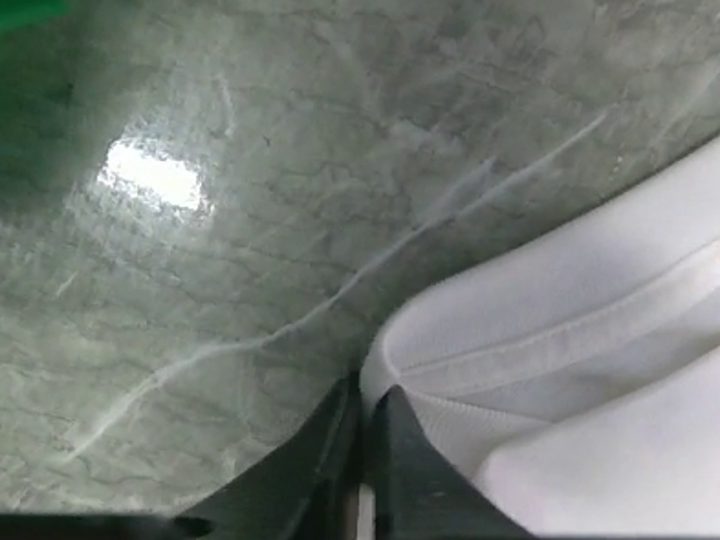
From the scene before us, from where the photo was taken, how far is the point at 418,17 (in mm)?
124

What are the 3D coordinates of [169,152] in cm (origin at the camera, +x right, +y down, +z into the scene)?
(-3.4, -2.1, 13.1)

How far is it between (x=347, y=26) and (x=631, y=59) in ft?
0.167

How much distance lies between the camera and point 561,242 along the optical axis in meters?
0.138

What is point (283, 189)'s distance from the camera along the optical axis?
13.5 centimetres

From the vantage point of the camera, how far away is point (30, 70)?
0.408 feet

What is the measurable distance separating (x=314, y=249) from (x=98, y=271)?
4.1 cm

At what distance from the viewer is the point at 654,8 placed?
124 mm

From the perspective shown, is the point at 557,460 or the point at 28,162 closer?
the point at 28,162

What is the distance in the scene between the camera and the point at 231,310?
14.5 cm

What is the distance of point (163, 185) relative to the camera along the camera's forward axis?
0.438ft

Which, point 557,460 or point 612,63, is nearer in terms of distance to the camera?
point 612,63

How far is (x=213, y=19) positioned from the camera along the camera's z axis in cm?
12.2

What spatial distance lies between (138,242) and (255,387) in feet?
0.127

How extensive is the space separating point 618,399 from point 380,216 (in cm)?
6.3

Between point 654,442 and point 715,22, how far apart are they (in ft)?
0.277

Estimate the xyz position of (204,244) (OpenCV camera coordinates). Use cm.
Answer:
(-2.9, -0.5, 13.9)

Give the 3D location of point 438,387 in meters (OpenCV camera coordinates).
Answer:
(0.016, 0.024, 0.146)

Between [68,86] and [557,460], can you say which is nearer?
[68,86]

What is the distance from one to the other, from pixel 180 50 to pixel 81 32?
0.016 metres

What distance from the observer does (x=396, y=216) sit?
0.453ft
